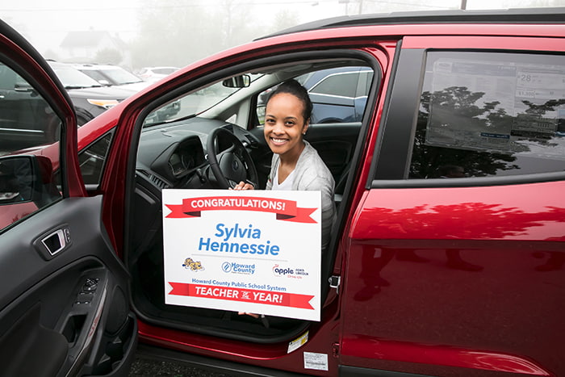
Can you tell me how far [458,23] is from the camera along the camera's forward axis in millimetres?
1312

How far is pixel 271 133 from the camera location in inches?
65.0

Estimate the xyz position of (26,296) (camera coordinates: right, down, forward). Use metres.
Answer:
(-0.68, 0.29, 1.06)

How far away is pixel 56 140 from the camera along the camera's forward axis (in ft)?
4.48

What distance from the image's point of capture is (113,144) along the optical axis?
1.70 meters

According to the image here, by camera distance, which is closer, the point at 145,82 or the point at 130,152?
the point at 130,152

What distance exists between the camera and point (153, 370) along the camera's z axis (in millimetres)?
1960

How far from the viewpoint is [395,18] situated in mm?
1420

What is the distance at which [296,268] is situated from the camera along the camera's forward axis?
1.42 metres

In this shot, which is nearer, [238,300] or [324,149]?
[238,300]

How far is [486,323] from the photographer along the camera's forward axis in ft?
3.89

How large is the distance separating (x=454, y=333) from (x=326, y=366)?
47 centimetres

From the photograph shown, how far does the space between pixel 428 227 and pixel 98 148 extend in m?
1.37

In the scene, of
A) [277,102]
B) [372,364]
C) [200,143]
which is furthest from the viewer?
[200,143]

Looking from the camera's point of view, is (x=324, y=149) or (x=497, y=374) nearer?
(x=497, y=374)

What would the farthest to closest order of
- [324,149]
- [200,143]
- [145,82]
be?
1. [145,82]
2. [324,149]
3. [200,143]

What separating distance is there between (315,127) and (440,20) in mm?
1884

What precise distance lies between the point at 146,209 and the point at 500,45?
155 centimetres

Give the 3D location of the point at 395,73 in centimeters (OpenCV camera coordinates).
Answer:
(37, -38, 129)

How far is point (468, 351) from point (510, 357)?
0.38 feet

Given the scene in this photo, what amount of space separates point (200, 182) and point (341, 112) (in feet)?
5.39

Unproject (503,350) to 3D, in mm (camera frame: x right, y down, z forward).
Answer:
(663, 487, 1192)

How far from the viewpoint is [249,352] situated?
5.16ft
